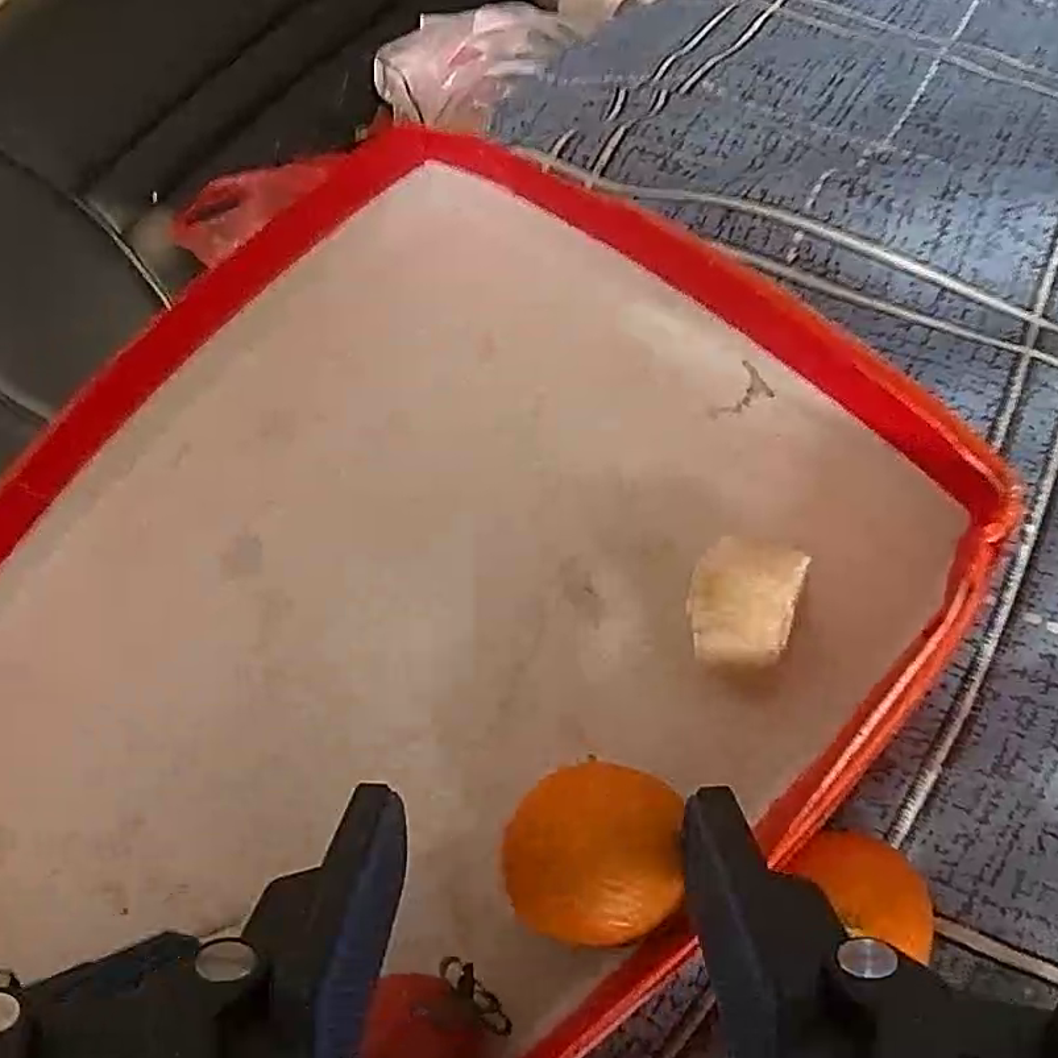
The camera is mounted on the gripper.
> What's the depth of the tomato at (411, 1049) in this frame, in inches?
Estimated at 4.9 in.
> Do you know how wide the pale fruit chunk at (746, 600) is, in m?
Best guess: 0.020 m.
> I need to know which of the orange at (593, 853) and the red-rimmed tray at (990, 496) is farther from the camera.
That would be the red-rimmed tray.
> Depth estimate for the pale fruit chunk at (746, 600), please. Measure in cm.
Approximately 14.4 cm.
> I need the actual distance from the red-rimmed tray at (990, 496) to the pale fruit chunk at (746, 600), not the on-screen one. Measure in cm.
It's about 5.4 cm.
